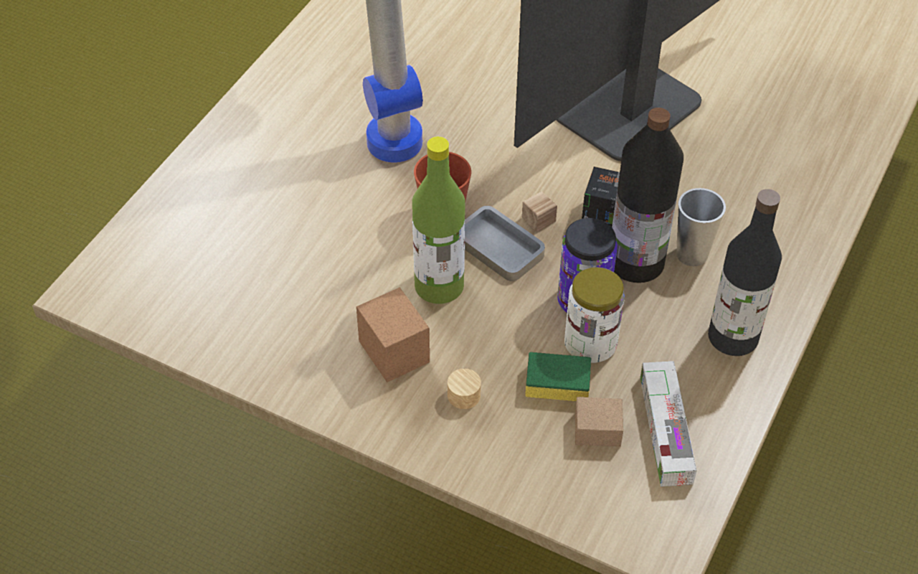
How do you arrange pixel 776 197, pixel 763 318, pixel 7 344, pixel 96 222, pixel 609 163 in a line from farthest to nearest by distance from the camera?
pixel 96 222 → pixel 7 344 → pixel 609 163 → pixel 763 318 → pixel 776 197

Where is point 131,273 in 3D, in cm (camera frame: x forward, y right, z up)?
(217.0, -50.4, 2.0)

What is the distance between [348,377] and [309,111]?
0.564 metres

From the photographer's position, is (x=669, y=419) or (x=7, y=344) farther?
(x=7, y=344)

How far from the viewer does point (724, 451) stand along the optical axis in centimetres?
197.0

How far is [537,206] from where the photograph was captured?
2.211m

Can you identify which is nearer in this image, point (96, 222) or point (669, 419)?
point (669, 419)

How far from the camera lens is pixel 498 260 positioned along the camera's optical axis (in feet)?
7.176

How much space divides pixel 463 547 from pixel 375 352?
79.6 centimetres

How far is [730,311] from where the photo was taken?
2.006 meters

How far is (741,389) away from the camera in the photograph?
203.7cm

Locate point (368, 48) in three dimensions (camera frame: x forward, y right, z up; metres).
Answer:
(2.504, -0.160, 0.423)

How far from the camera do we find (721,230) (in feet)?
7.325

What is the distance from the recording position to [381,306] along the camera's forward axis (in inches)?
79.67

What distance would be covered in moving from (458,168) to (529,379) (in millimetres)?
391

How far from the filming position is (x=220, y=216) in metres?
2.247

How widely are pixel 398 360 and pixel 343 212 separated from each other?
34.1 cm

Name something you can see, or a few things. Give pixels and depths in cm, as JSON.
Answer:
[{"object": "cylinder", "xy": [464, 388], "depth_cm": 199.5}]
